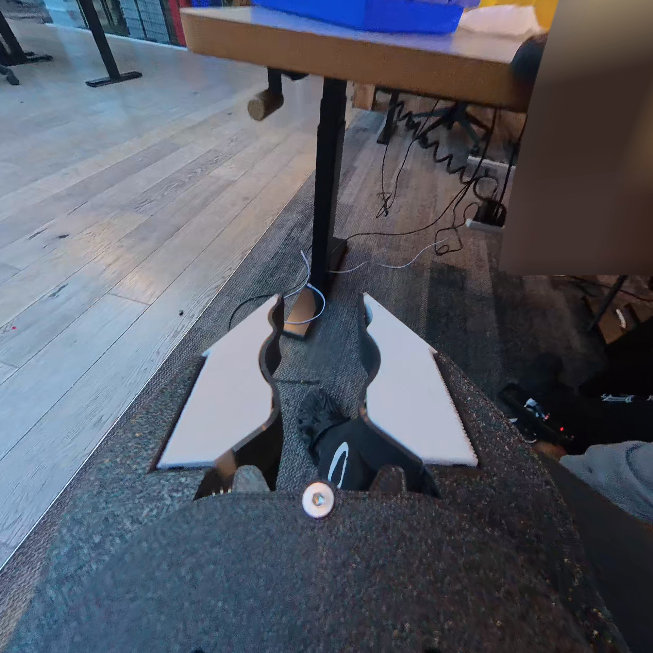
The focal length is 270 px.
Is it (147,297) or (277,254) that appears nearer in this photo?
(147,297)

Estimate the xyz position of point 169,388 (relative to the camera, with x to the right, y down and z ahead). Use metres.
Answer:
(-0.046, 0.018, 0.080)

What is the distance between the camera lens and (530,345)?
3.074 feet

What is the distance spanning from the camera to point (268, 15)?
1.135ft

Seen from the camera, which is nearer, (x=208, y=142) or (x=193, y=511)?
(x=193, y=511)

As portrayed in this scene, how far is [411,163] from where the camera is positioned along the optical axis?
6.083 ft

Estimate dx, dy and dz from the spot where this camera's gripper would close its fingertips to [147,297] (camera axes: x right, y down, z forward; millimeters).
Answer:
(-601, -82, 767)

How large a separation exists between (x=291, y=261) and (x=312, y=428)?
68.1cm

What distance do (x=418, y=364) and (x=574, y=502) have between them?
17.4cm

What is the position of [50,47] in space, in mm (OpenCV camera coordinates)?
(-3103, -3133, 3076)

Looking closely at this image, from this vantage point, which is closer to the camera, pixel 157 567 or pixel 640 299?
pixel 157 567

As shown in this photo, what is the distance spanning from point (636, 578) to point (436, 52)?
16.13 inches

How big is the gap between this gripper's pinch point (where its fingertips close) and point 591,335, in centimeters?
127.0

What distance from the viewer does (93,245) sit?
106.0 centimetres

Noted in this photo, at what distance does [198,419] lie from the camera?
7.1 cm

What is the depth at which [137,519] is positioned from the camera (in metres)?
0.053

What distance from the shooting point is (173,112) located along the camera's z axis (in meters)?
2.088

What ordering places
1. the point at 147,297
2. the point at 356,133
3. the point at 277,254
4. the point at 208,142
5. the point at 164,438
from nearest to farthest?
the point at 164,438
the point at 147,297
the point at 277,254
the point at 208,142
the point at 356,133

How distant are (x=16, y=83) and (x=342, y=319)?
3.387m

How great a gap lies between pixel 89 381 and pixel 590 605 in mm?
963

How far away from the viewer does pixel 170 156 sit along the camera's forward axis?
160.0 cm

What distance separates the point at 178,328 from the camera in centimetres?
85.6

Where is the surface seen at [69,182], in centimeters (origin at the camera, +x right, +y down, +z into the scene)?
(-125.2, -69.9, 133.4)

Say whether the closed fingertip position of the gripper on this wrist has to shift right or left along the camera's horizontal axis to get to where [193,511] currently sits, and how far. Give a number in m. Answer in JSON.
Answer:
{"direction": "left", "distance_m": 0.024}

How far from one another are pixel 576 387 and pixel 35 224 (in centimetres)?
206.4

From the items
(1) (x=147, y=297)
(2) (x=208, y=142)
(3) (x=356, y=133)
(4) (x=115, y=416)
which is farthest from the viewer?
(3) (x=356, y=133)

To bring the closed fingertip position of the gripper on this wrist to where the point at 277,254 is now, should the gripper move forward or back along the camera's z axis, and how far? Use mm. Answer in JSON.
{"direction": "forward", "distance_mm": 970}
